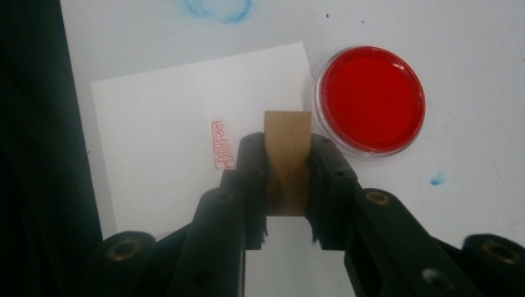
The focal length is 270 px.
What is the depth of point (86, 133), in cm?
16.8
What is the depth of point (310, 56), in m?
0.20
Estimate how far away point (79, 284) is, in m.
0.05
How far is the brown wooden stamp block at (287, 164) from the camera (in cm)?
9.3
